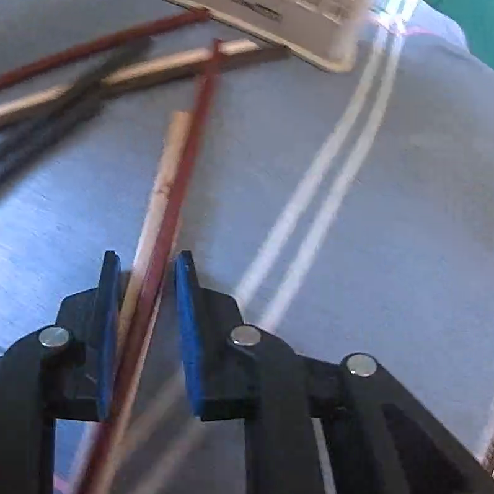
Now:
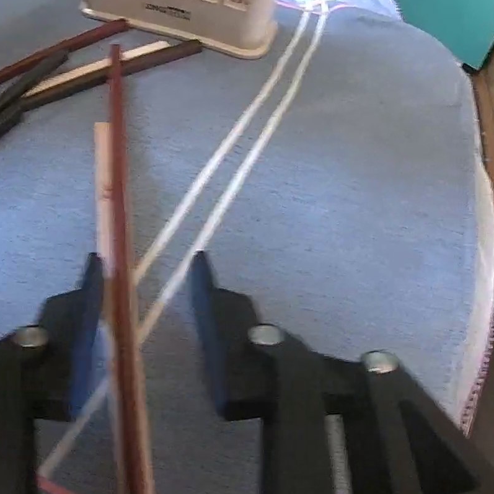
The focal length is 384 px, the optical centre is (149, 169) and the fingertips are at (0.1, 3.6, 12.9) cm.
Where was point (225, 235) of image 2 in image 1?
[314, 266]
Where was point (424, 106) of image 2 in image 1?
[491, 148]
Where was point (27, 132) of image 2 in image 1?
[110, 124]
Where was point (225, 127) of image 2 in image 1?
[312, 145]
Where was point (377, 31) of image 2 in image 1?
[454, 64]
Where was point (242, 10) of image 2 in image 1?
[337, 23]
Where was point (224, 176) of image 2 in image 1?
[313, 201]
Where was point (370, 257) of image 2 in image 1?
[435, 298]
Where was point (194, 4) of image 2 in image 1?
[288, 7]
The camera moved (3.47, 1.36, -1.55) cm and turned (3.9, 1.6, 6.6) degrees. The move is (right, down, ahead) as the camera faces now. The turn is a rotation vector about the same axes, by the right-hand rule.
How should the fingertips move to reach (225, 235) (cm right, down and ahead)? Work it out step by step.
In image 1: (314, 266)
Lens distortion: too large to triangulate
Depth ≈ 14.9 cm
Right of the camera = (x - centre x) · depth / focal length = (225 - 149) · 14.9 / 384 = 2.9 cm
Down from the camera = (y - centre y) · depth / focal length = (235 - 169) · 14.9 / 384 = 2.6 cm
From the fingertips = (right, down, depth) - fingertips = (2.9, 2.6, 14.9) - (0.1, 3.6, 12.9) = (2.8, -1.0, 2.0) cm
Between the fingers? no
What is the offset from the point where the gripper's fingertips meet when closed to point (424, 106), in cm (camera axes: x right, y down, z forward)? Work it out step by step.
In image 1: (491, 148)
Lens distortion: too large to triangulate
Depth ≈ 19.2 cm
Right of the camera ≈ 17.2 cm
Down from the camera ≈ -3.9 cm
From the fingertips = (right, down, depth) - fingertips = (17.2, -3.9, 19.2) - (0.1, 3.6, 12.9) = (17.1, -7.5, 6.3) cm
Between the fingers? no
